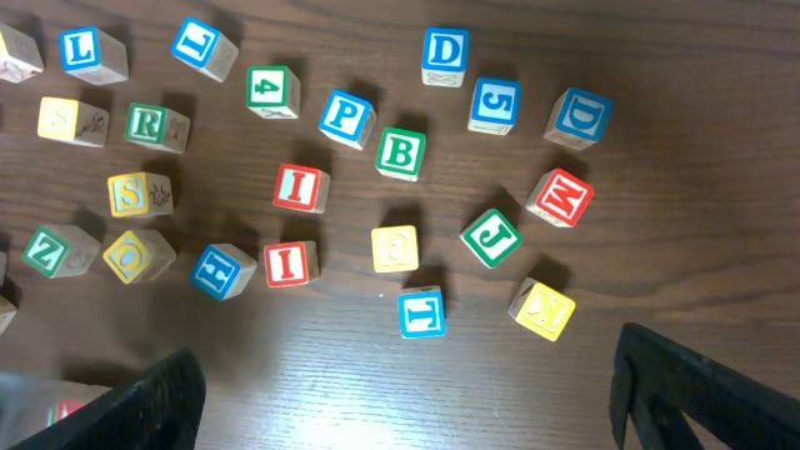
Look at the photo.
Q1. Is the green-edged cube seen at (401, 149) too wide for a parallel gripper with a 50 millimeters stroke? Yes or no?
A1. No

Q2. Is the measured width of the yellow-faced cube seen at (395, 255) below 74 millimeters? Yes or no?
A2. Yes

